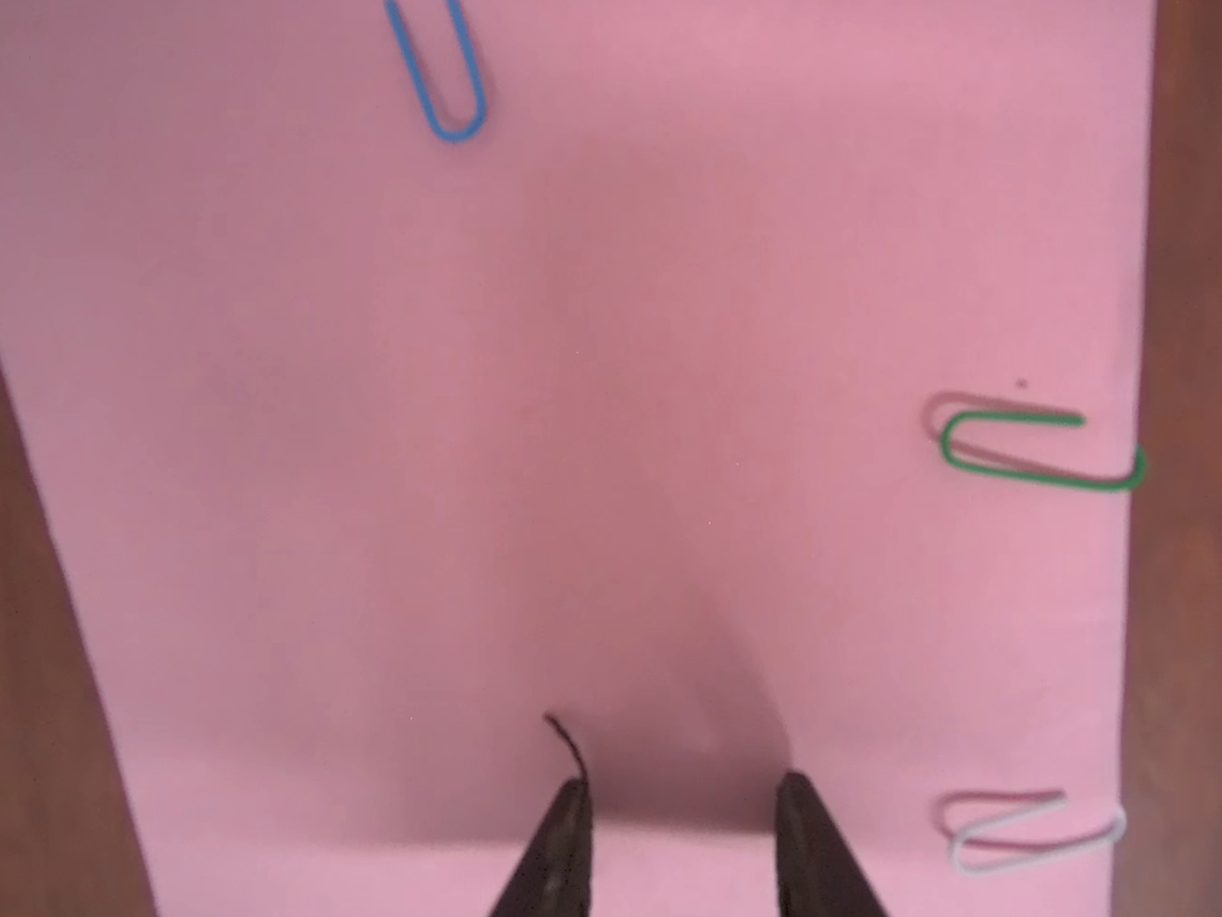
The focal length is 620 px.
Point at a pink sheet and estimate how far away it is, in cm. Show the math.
Position in the image: (486, 354)
Opposite edges: (20, 427), (1136, 427)
Size in pixels = 1136 - 20 = 1116 px
Actual size ~ 16.2 cm
Depth = focal length * actual size / size in pixels = 620 * 16.2 / 1116 = 9.0 cm
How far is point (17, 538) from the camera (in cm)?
9.5
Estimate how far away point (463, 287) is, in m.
0.087
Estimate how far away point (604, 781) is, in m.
0.099
